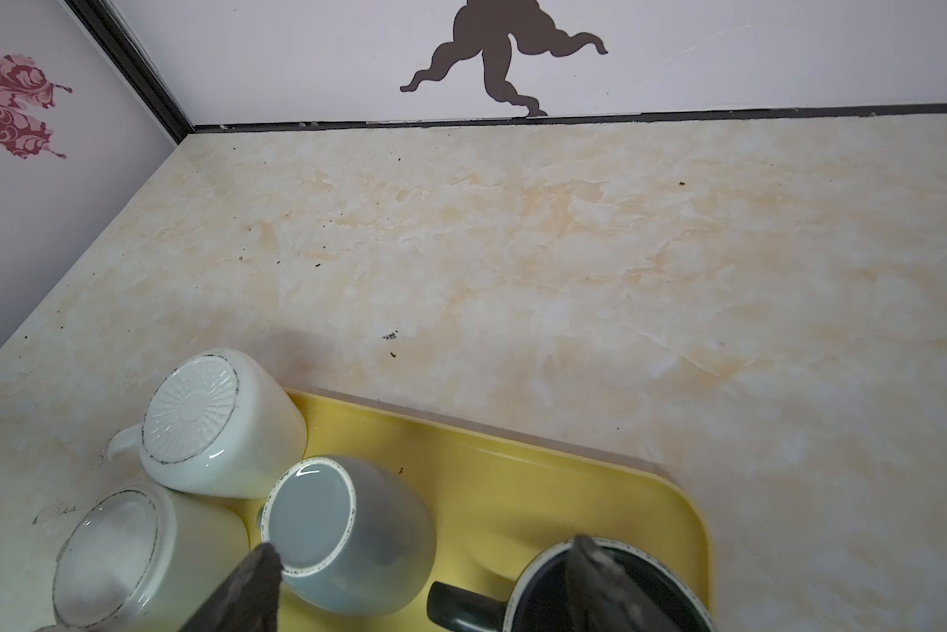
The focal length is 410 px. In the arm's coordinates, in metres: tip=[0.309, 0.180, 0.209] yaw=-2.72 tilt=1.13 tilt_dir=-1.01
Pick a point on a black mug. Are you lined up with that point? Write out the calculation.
Black mug: at (525, 626)
Going straight down, the gripper lands at: (490, 612)
Offset right in the image ≈ 0.015 m
Offset up in the image ≈ -0.005 m
Image right, in the arm's axes = (cos(yaw), sin(yaw)) = (cos(-2.72), sin(-2.72)) = (-0.912, -0.409)
Image up, in the arm's axes = (-sin(yaw), cos(yaw)) = (0.409, -0.912)
Move = offset right · image right + offset up · image up = 0.015 · (-0.912, -0.409) + (-0.005) · (0.409, -0.912) = (-0.016, -0.002) m
Goal = tip + move = (0.309, 0.180) + (-0.016, -0.002) = (0.293, 0.178) m
Length of the move = √((-0.016)² + (-0.002)²) = 0.016 m
Lined up (within 0.02 m)? 0.016 < 0.02, so yes
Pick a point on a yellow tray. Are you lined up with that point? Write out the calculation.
Yellow tray: at (512, 496)
Going straight down, the gripper lands at: (490, 612)
Offset right in the image ≈ 0.010 m
Offset up in the image ≈ 0.069 m
Image right, in the arm's axes = (cos(yaw), sin(yaw)) = (cos(-2.72), sin(-2.72)) = (-0.912, -0.409)
Image up, in the arm's axes = (-sin(yaw), cos(yaw)) = (0.409, -0.912)
Move = offset right · image right + offset up · image up = 0.010 · (-0.912, -0.409) + 0.069 · (0.409, -0.912) = (0.019, -0.067) m
Goal = tip + move = (0.309, 0.180) + (0.019, -0.067) = (0.328, 0.113) m
Length of the move = √(0.019² + (-0.067)²) = 0.070 m
Lined up (within 0.02 m)? 0.070 ≥ 0.02, so no
